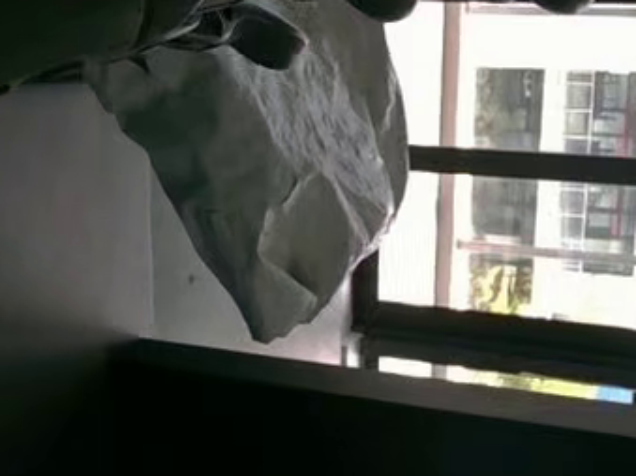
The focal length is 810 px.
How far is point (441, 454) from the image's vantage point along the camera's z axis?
1.232ft

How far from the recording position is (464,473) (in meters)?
0.37

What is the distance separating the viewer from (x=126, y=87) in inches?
10.59

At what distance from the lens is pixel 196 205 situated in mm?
275

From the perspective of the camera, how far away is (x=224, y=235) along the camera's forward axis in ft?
0.90

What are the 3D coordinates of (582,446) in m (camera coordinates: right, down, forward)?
(0.117, 0.092, 0.348)

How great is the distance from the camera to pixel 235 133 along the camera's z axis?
0.873 feet

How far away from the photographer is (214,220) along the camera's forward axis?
0.900ft

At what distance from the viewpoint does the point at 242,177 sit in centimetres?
27.0

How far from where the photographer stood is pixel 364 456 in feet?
1.29
